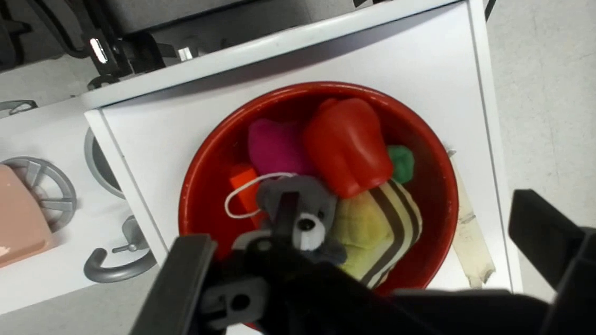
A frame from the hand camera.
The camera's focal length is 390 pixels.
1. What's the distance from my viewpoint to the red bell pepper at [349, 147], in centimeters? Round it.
19 centimeters
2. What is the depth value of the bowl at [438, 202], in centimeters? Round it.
23 centimeters
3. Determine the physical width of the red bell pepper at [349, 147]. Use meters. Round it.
0.04 meters
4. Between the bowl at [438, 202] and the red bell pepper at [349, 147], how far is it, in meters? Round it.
0.08 meters
